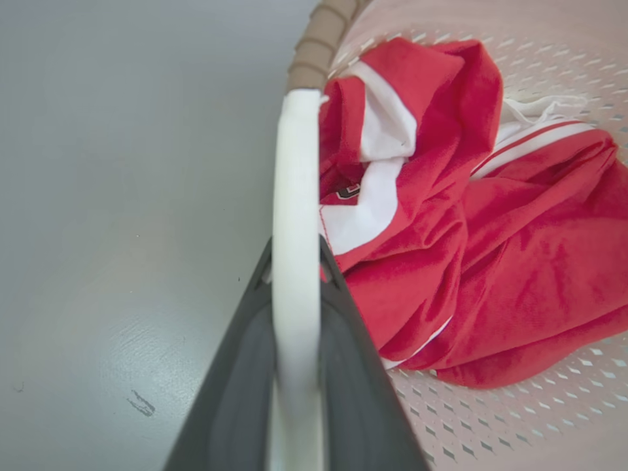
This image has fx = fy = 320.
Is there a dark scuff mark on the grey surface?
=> Yes, there is a small dark mark on the grey surface near the lower left.
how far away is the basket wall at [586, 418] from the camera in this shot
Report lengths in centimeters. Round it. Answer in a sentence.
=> The camera sees the basket wall at [586, 418] at a depth of 20 centimeters.
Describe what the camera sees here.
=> A pale pink basket with small holes sits on a plain grey surface and holds some crumpled red and white fabric. In the foreground, a blurry white and dark grey gripper part points up the middle of the view, with a brown ribbed piece beyond its tip.
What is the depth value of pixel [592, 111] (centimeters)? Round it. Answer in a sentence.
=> By my estimate, pixel [592, 111] is 21 centimeters from the camera.
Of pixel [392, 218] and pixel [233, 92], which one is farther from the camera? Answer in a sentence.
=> Of pixel [233, 92] and pixel [392, 218], the more distant from the viewpoint is pixel [233, 92].
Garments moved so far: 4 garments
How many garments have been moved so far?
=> 4 garments have been moved so far.
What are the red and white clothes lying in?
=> A pale pink perforated basket.
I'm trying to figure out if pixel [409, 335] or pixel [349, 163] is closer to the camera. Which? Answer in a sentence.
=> When pixel [409, 335] and pixel [349, 163] are compared by distance to the camera, the closer is pixel [349, 163].
